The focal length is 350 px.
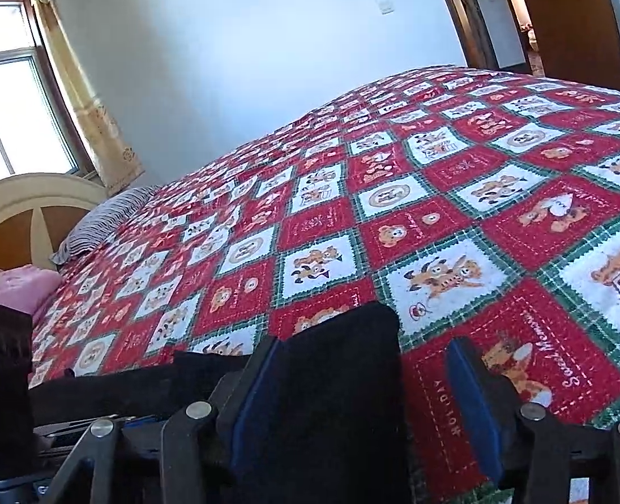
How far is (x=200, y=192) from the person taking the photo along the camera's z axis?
3.206 ft

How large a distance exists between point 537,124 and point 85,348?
0.73 meters

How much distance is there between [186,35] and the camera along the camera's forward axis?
203.5 cm

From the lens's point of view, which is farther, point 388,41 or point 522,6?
point 522,6

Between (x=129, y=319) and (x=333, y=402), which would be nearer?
(x=333, y=402)

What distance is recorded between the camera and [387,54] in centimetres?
208.9

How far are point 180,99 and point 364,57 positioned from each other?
135.2 cm

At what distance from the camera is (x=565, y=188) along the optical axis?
214mm

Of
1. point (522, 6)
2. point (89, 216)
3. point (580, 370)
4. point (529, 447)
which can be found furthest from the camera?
point (522, 6)

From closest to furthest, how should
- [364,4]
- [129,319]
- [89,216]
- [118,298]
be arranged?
[129,319] < [118,298] < [89,216] < [364,4]

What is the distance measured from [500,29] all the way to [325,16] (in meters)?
2.60

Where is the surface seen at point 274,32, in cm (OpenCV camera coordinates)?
(-29.2, -149.2, 204.3)

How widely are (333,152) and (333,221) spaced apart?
0.905 ft

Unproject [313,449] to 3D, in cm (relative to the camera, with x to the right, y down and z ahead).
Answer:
(-0.1, 9.2, 14.5)

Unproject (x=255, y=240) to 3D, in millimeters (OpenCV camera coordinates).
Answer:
(-74, -15, 462)

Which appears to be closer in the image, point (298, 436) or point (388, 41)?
point (298, 436)

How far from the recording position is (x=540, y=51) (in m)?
2.06

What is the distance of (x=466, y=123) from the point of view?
0.50m

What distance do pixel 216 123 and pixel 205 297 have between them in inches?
89.69

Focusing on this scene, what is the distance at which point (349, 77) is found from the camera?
2186 millimetres

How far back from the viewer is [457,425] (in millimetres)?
135

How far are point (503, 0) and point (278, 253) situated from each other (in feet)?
14.75

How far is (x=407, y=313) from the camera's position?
0.22 metres
